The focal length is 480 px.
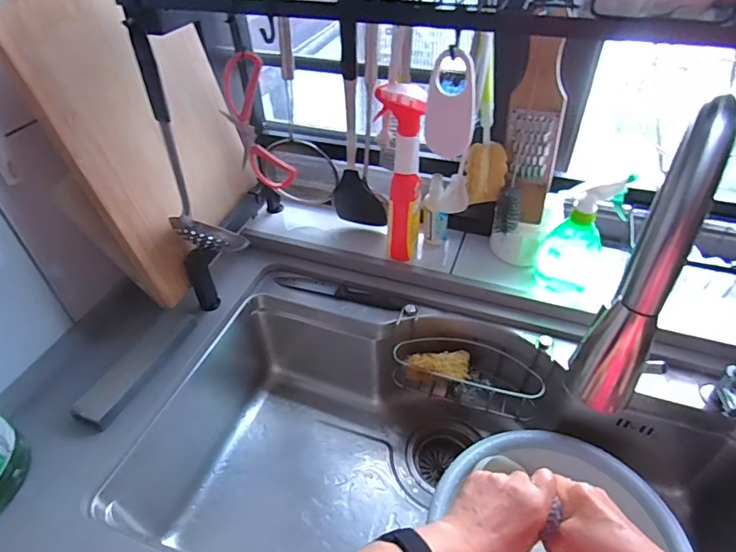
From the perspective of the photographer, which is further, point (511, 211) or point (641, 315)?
point (511, 211)

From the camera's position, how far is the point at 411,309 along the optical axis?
772 millimetres

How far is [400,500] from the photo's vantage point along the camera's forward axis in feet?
2.49

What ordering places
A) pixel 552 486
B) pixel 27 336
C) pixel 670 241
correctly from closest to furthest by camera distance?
1. pixel 670 241
2. pixel 552 486
3. pixel 27 336

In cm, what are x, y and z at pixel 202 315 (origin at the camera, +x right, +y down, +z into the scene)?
(-26.4, 6.3, 77.1)

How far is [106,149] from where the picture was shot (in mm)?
605

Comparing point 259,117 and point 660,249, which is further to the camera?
point 259,117

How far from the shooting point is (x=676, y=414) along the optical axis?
662mm

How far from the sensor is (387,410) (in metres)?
0.89

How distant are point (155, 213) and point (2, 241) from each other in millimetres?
182

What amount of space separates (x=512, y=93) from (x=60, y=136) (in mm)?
562

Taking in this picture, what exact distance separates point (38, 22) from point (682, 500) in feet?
3.49

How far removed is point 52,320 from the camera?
2.250 feet

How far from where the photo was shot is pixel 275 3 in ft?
1.46

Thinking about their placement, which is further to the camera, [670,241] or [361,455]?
[361,455]

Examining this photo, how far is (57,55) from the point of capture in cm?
55.4

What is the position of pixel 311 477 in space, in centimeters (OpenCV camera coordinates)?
(-9.4, 33.9, 80.9)

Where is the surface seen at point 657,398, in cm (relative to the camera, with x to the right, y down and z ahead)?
(41.0, 17.3, 68.1)

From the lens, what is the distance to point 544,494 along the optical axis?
42.9cm

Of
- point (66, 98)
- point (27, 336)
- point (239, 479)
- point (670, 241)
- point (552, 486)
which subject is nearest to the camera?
point (670, 241)

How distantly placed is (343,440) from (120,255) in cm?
47.7

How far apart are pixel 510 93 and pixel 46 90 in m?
0.56

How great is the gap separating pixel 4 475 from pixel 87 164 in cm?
37.2
